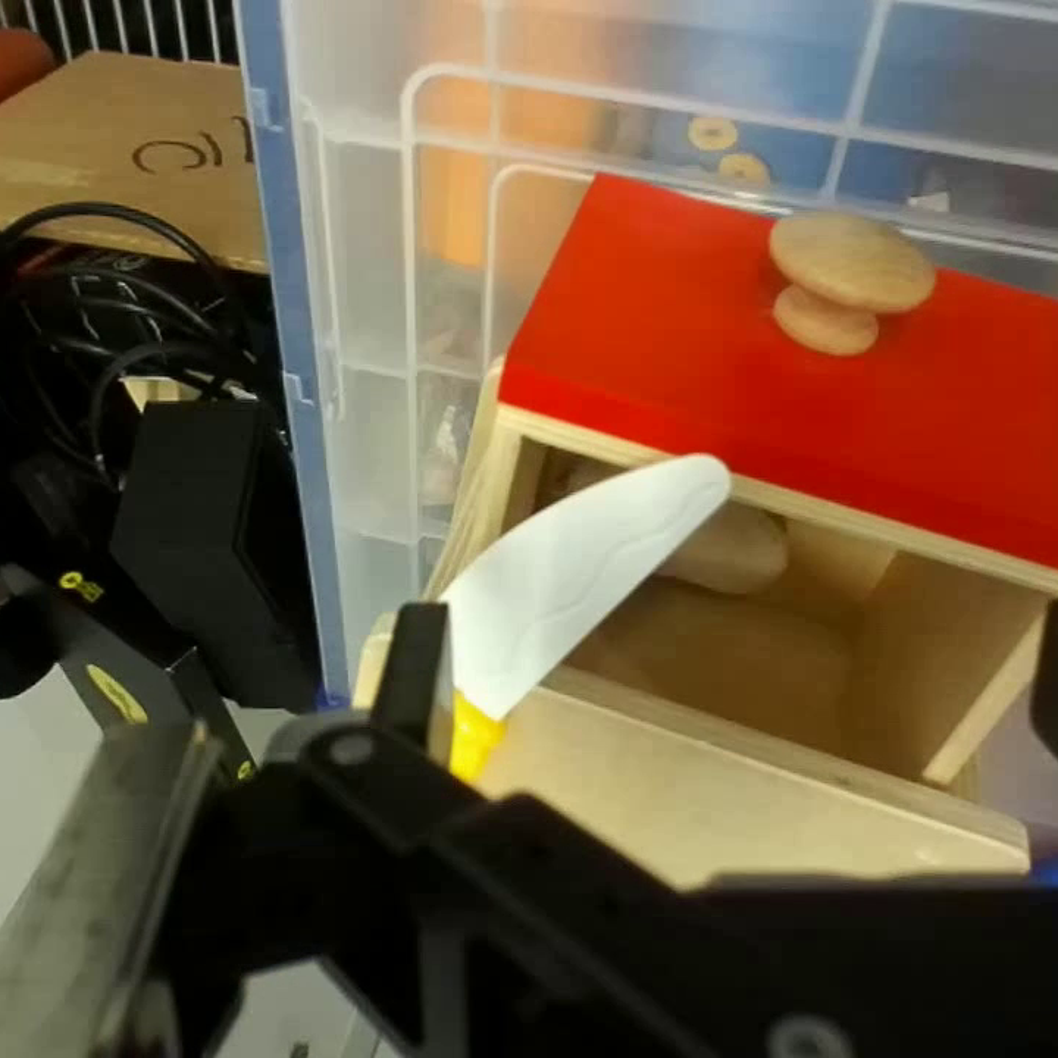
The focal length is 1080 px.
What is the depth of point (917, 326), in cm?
22.5
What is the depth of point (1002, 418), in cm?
20.6
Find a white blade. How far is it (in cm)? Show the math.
Position in the image: (554, 575)
Edges: (530, 515), (616, 604)
Size in pixels = sqrt((616 - 530)^2 + (604 - 515)^2) = 124 px
Actual size ≈ 2.3 cm
Distance from the camera = focal length * actual size / size in pixels = 1080 * 2.3 / 124 = 20.0 cm
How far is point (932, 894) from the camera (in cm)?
9.1
